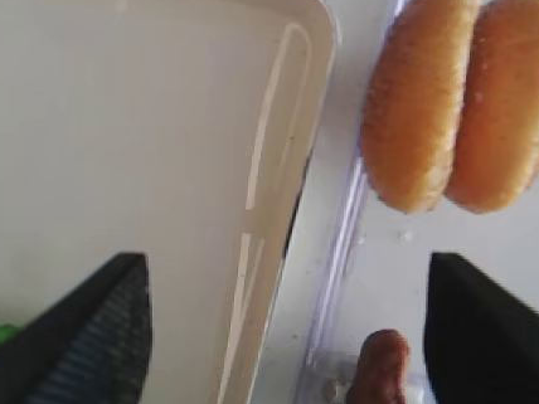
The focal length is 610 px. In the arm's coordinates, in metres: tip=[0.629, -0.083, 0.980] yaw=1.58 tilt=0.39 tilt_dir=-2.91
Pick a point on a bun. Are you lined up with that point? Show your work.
Bun: at (413, 105)
Where the gripper would land: (318, 217)
Gap right in the picture ≈ 0.035 m
Gap up in the picture ≈ 0.046 m
Picture right, in the arm's axes = (cos(yaw), sin(yaw)) = (cos(1.58), sin(1.58)) = (-0.009, 1.000)
Picture up, in the arm's axes = (-sin(yaw), cos(yaw)) = (-1.000, -0.009)
Move = gap right × picture right + gap up × picture up = 0.035 × (-0.009, 1.000) + 0.046 × (-1.000, -0.009) = (-0.046, 0.035) m
New position = tip + move = (0.629, -0.083) + (-0.046, 0.035) = (0.583, -0.048) m
Length of the move = √((-0.046)² + 0.035²) = 0.058 m
Lined up (within 0.02 m)? 0.058 ≥ 0.02, so no
